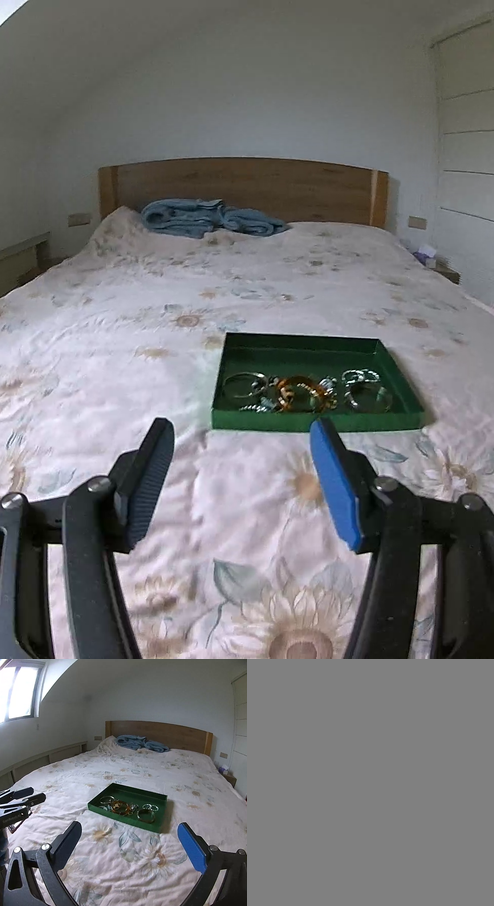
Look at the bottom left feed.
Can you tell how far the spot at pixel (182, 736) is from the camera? 159.3cm.
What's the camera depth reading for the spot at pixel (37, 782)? 67.3cm.
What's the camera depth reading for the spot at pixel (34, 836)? 31.2cm.
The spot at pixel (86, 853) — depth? 28.5cm.
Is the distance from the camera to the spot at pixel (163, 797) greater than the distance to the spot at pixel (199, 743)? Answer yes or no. No.
